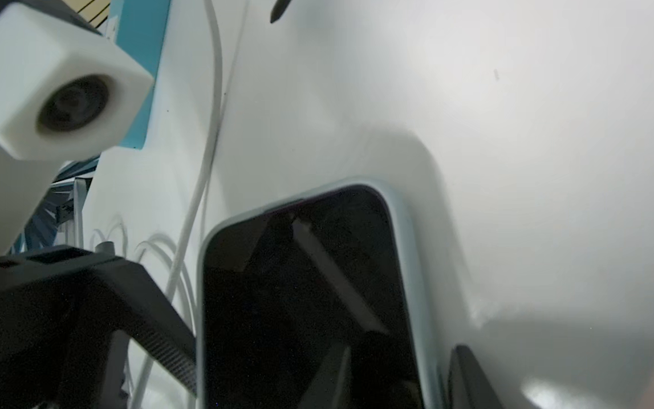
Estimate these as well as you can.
| depth to the spot at (307, 117) | 16 centimetres |
| the spot at (432, 166) vs the spot at (653, 311) depth delta | 4 centimetres |
| less depth (the spot at (232, 154) vs the spot at (289, 237)) | the spot at (289, 237) |
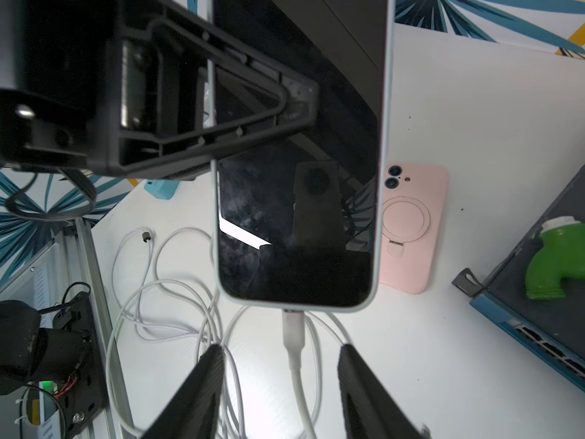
| depth to the spot at (485, 383) | 23 centimetres |
| the spot at (507, 415) vs the spot at (355, 49) depth delta | 13 centimetres |
| less depth (the spot at (117, 396) vs the spot at (328, 31)) | the spot at (328, 31) |
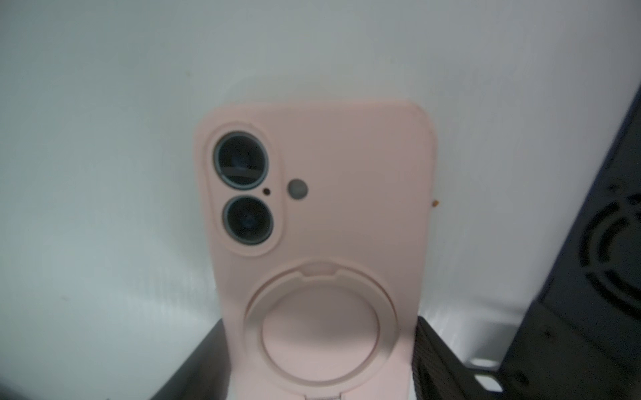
| depth to the spot at (475, 201) | 8 centimetres |
